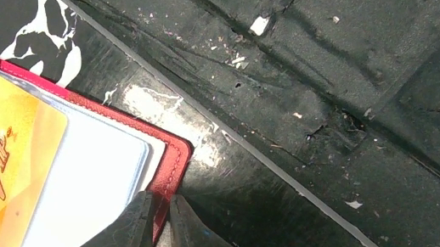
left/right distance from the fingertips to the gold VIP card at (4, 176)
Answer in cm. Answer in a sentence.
The lateral offset of the gold VIP card at (4, 176) from the gripper fingertips is 7.2 cm left.
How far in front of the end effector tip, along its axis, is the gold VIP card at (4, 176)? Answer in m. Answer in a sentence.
The fingertips would come level with the gold VIP card at (4, 176) after a forward move of 0.019 m.
